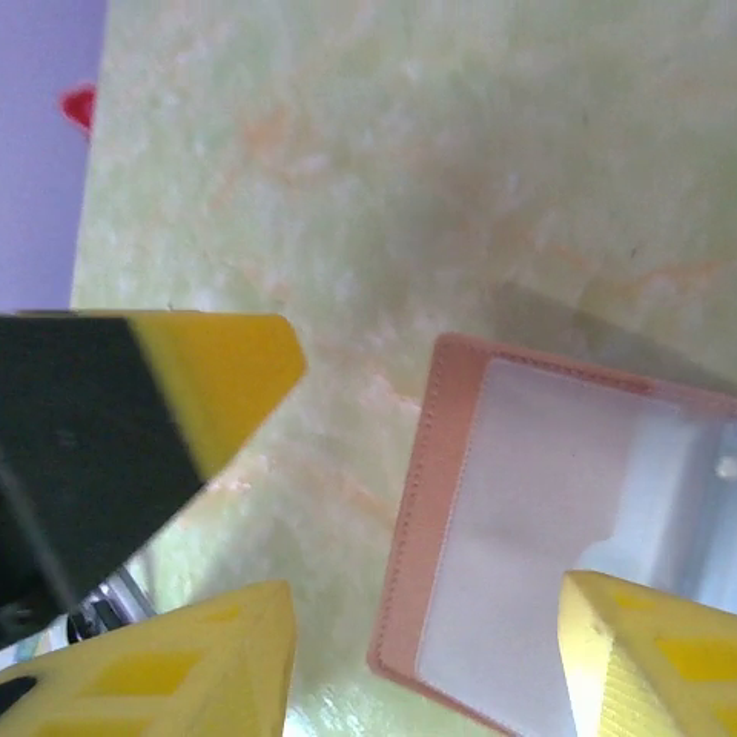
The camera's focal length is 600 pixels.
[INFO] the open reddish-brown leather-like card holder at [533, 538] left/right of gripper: right
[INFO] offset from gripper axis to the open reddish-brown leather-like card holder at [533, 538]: right: 3.4 centimetres, down: 4.8 centimetres
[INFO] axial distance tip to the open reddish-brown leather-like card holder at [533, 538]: 7.1 centimetres
